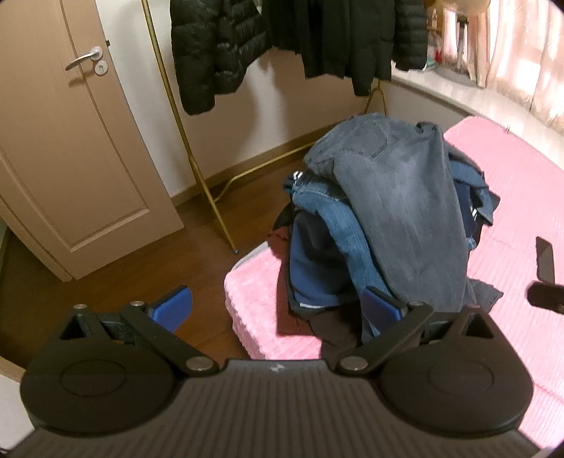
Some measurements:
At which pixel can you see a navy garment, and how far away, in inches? <310, 275>, 17.5 inches
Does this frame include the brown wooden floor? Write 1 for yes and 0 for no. 1
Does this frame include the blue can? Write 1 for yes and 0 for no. 0
